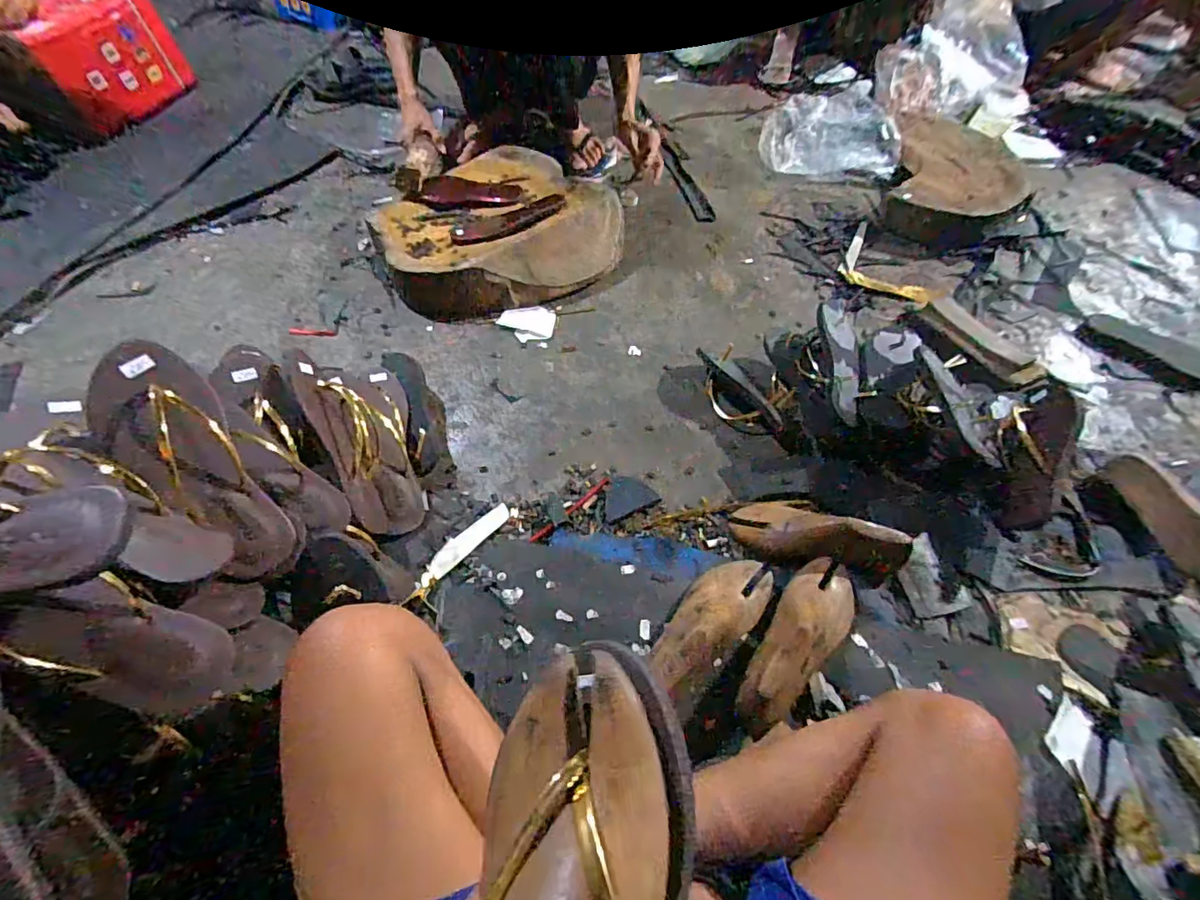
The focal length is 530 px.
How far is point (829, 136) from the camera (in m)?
1.296
